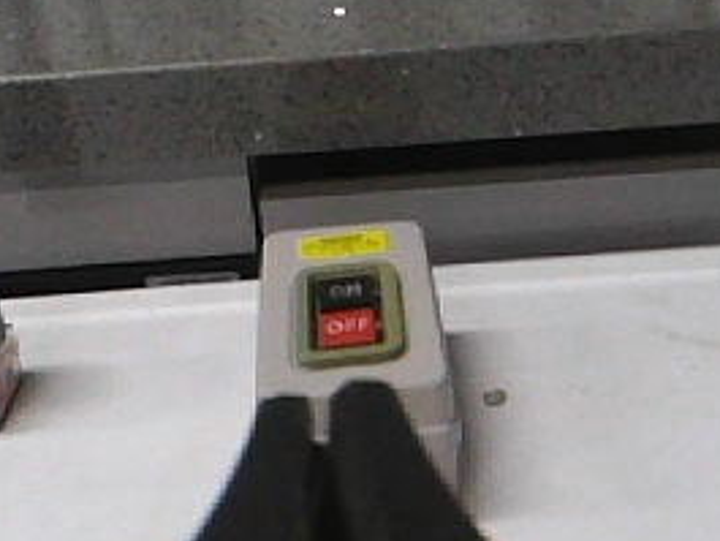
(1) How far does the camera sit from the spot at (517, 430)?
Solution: 449 mm.
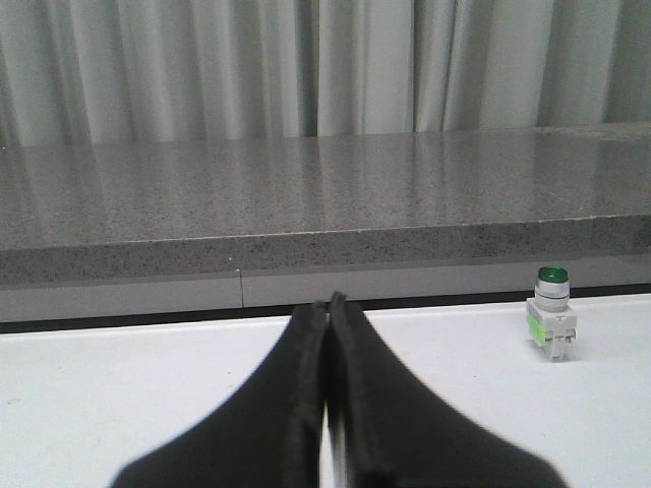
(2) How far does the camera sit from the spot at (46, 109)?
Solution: 1105 mm.
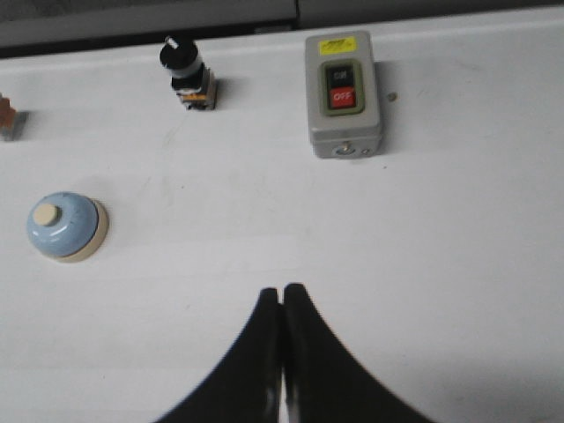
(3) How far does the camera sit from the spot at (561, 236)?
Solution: 334 mm.
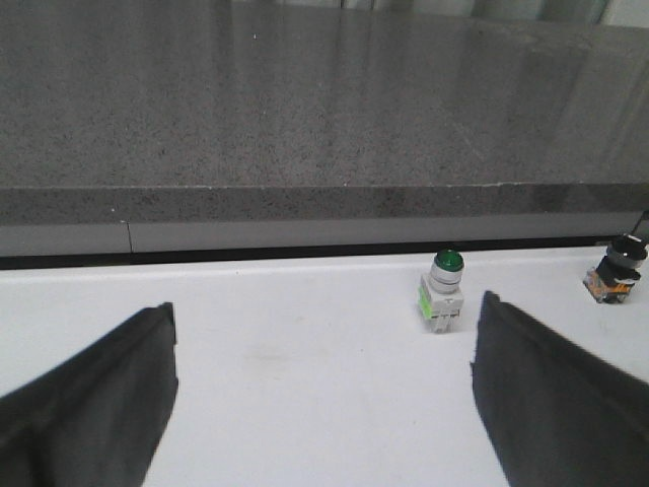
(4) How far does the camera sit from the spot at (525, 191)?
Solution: 524 mm.
